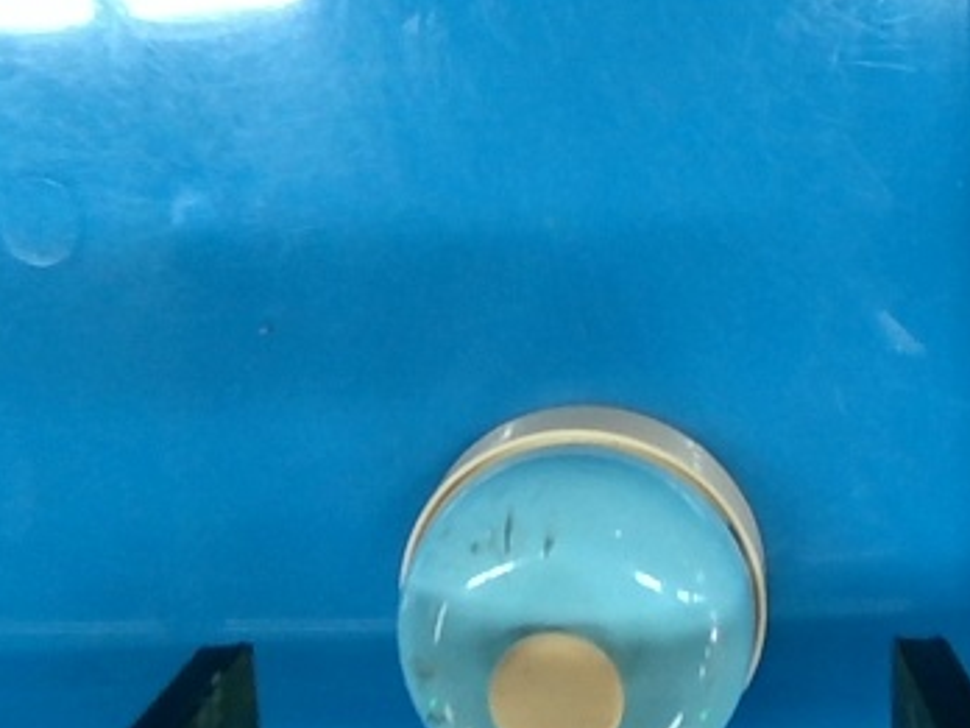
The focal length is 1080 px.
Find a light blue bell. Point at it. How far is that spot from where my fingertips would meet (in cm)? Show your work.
Where the fingertips would meet: at (573, 659), depth ≈ 16.4 cm
Light blue bell: at (583, 640), depth ≈ 15.9 cm
Ahead = object depth - fingertip depth = 15.9 - 16.4 = -0.5 cm
Right of the fingertips ≈ 0.2 cm
Down from the fingertips ≈ -0.4 cm
Total distance = sqrt(ahead^2 + right^2 + down^2) = sqrt((-0.5)^2 + 0.2^2 + (-0.4)^2) = 0.7 cm
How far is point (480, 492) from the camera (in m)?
0.175
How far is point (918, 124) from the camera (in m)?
0.182
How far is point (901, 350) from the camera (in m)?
0.188
